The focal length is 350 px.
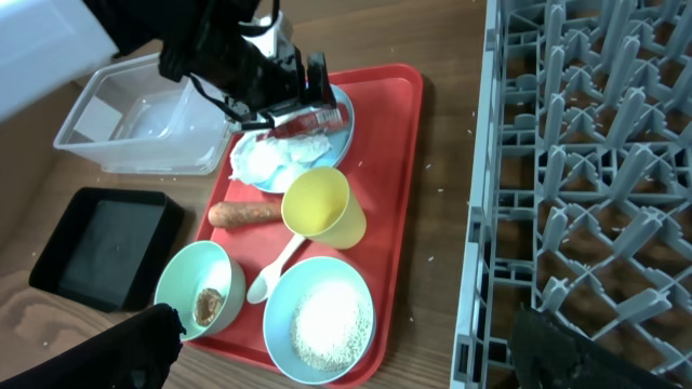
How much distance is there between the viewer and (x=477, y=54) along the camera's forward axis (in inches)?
17.90

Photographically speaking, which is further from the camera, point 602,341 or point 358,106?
point 358,106

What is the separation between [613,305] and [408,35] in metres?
0.43

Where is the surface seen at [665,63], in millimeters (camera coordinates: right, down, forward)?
(319, -129, 343)

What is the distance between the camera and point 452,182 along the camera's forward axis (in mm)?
395

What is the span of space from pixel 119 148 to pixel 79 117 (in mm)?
185

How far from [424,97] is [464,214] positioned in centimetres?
17.4

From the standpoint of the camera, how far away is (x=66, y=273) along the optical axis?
61.0cm

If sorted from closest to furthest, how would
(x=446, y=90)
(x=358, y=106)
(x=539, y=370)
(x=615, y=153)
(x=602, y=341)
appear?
1. (x=539, y=370)
2. (x=602, y=341)
3. (x=615, y=153)
4. (x=446, y=90)
5. (x=358, y=106)

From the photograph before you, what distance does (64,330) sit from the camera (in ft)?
1.82

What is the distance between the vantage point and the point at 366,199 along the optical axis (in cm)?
42.8

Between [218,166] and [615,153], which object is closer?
[615,153]

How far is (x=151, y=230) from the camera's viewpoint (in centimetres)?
56.5

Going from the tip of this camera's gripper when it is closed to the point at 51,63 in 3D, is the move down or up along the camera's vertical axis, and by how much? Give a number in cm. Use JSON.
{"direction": "up", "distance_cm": 12.0}

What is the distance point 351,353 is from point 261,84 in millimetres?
283

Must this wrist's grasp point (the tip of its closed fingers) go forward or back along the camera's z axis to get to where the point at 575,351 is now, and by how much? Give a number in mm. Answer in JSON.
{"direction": "back", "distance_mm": 26}

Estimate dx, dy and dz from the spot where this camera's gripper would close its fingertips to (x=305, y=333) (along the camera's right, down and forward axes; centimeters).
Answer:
(-3.9, 11.3, 27.5)

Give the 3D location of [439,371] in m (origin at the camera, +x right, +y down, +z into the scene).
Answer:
(0.089, 0.163, 0.320)

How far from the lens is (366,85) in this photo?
1.675 ft

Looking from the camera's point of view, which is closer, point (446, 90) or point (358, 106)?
point (446, 90)

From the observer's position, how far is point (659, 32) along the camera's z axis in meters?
0.36

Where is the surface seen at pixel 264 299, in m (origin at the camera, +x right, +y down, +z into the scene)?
(-0.093, 0.126, 0.416)

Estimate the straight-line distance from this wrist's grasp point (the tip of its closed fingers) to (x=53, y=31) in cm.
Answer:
26.1

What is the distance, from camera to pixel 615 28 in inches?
12.93

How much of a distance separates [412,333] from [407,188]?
153 millimetres

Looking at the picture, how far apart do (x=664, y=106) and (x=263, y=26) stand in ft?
1.32

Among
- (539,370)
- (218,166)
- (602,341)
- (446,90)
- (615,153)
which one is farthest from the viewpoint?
(218,166)
